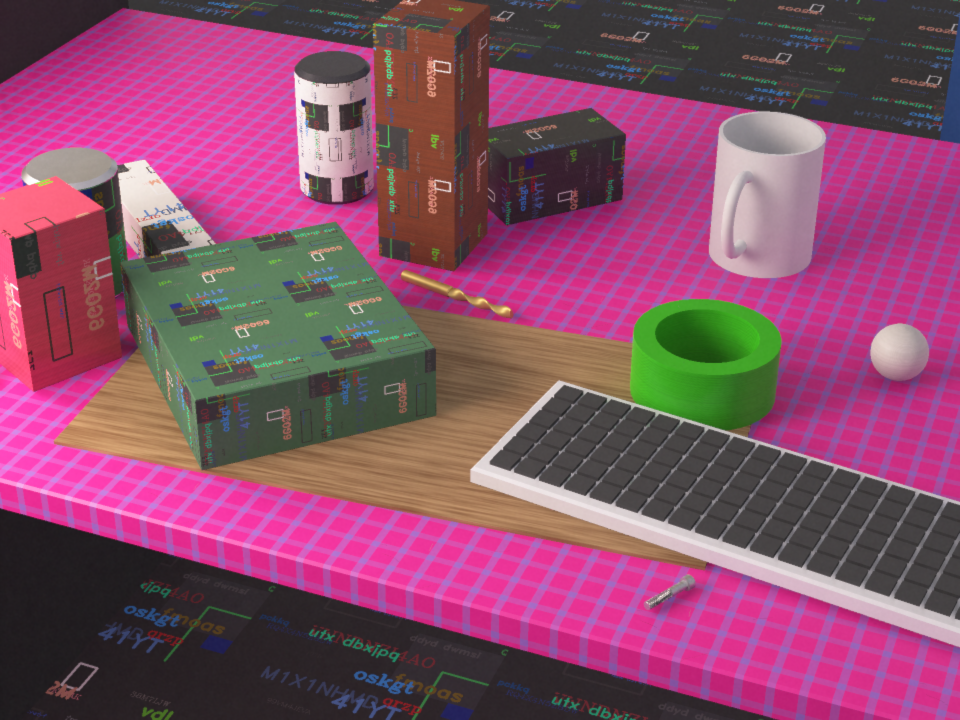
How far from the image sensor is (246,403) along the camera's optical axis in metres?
1.21

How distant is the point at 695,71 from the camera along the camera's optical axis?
3.78 metres

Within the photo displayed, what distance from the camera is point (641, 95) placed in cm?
178.0

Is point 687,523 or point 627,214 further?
point 627,214

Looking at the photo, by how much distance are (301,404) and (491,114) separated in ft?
1.96

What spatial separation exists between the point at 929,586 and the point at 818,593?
6.8 centimetres

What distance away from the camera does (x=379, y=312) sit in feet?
4.23

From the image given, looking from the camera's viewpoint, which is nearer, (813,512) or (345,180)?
(813,512)

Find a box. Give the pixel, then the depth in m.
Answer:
[432,130], 1.406 m

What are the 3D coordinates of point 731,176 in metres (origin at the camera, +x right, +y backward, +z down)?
(0.204, -1.430, -0.149)

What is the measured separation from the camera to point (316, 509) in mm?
1186

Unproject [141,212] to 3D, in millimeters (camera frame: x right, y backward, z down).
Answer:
(-282, -1467, -123)

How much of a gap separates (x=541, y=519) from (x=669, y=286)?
1.118 ft

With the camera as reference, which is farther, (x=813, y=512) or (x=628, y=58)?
(x=628, y=58)

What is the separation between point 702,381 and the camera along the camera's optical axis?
1242 mm

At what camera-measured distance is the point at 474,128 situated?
144.0 cm

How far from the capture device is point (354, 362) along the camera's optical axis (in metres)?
1.23

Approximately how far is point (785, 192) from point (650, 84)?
2340 mm
